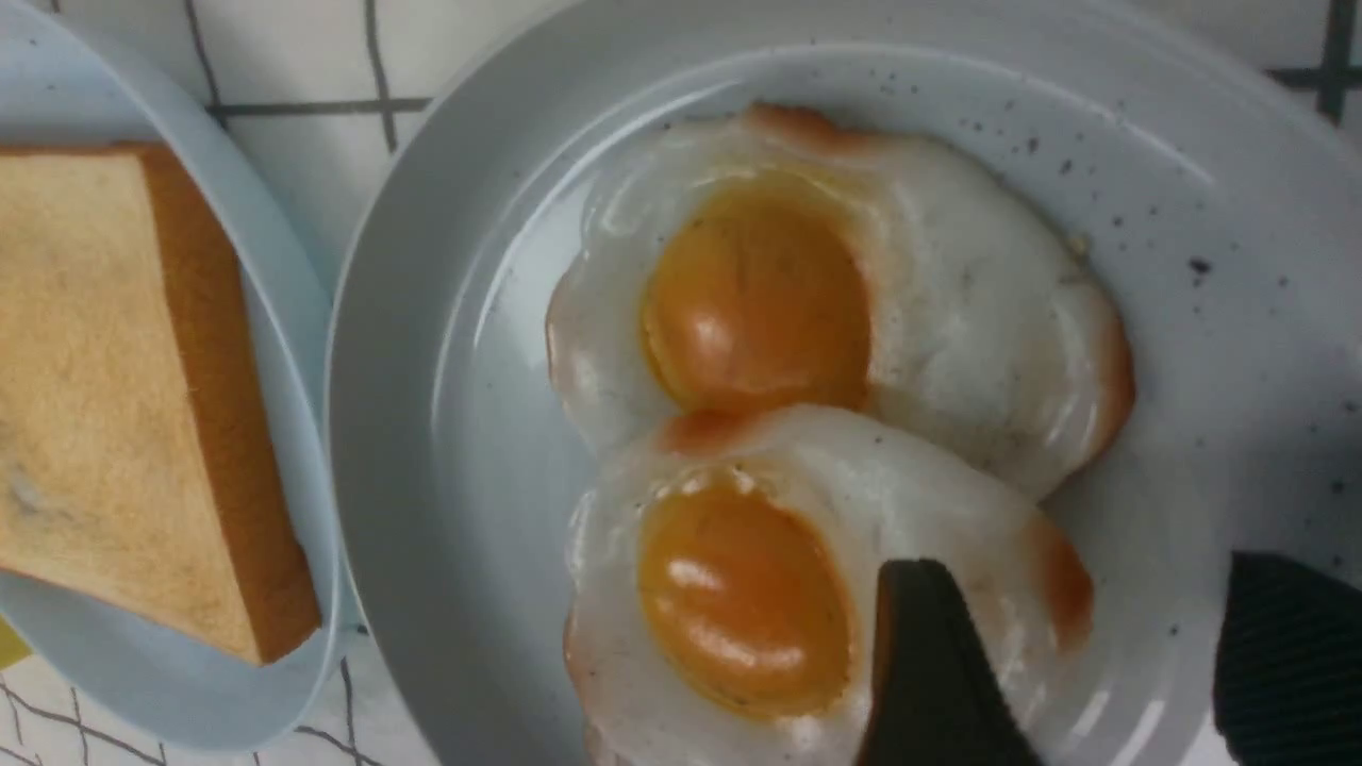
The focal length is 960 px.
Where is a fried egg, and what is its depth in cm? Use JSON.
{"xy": [815, 267], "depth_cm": 13.1}
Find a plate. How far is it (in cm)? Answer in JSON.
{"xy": [1171, 157], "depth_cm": 11.1}
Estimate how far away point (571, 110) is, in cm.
14.5
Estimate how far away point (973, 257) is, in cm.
12.3
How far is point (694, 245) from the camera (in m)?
0.140
